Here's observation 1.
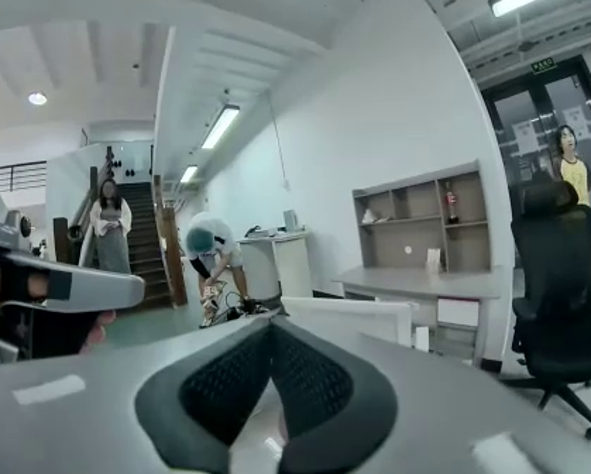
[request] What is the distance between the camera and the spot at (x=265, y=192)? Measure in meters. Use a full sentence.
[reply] Measured from the camera, the spot at (x=265, y=192) is 2.83 m away.
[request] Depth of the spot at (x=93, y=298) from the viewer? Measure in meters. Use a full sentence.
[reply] The distance from the camera to the spot at (x=93, y=298) comes out to 0.10 m.
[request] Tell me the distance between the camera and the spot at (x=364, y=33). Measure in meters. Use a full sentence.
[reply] In camera coordinates, the spot at (x=364, y=33) has a depth of 1.26 m.
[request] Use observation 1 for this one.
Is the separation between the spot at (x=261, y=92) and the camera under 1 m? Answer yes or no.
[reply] No
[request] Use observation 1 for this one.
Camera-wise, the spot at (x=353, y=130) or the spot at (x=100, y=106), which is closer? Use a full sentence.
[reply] In the comparison between the spot at (x=353, y=130) and the spot at (x=100, y=106), the closer to the camera is the spot at (x=353, y=130).
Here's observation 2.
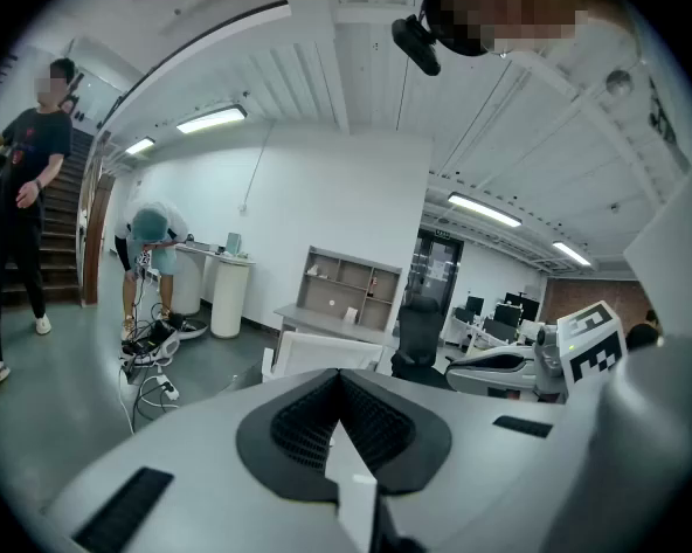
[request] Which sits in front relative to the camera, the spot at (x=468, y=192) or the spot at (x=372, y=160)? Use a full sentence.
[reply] Of the spot at (x=468, y=192) and the spot at (x=372, y=160), the one in front from the camera's view is the spot at (x=372, y=160).
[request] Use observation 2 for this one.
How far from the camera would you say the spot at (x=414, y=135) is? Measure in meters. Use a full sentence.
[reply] The distance from the camera to the spot at (x=414, y=135) comes out to 1.65 m.
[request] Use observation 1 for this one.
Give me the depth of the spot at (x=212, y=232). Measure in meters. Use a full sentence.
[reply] Looking through the camera, the spot at (x=212, y=232) is about 1.70 m away.
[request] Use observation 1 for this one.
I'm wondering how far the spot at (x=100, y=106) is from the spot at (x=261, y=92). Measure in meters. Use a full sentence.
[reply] The vector from the spot at (x=261, y=92) to the spot at (x=100, y=106) has a length of 5.56 m.
